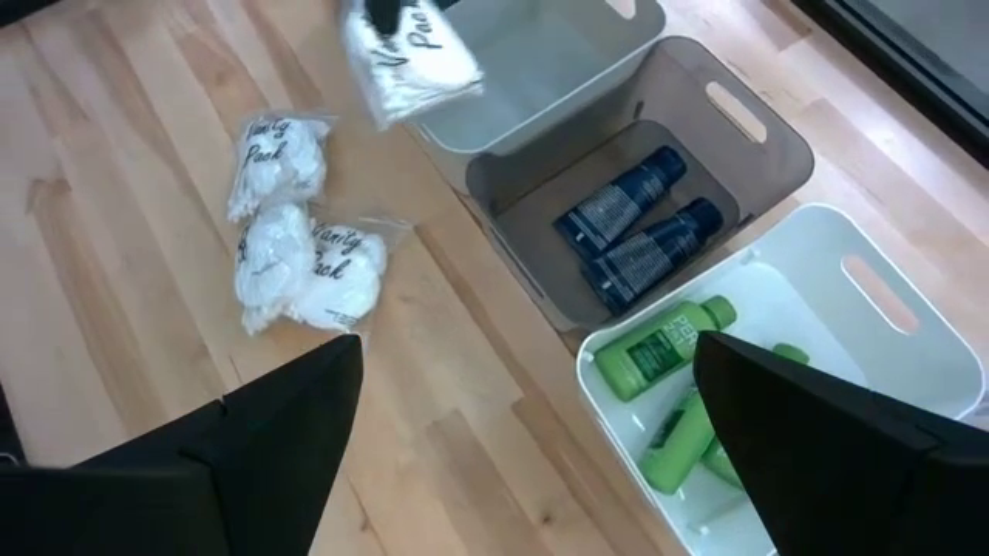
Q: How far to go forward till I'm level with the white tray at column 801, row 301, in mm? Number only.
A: 239
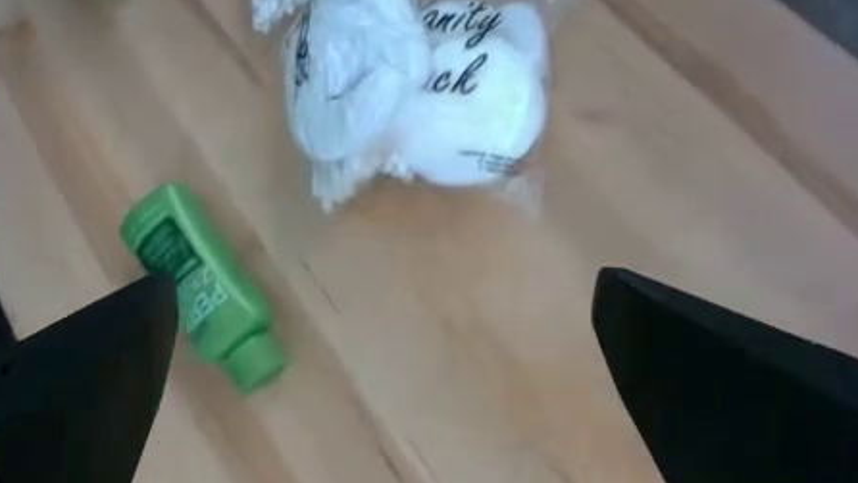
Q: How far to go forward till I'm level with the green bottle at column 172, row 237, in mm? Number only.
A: 156
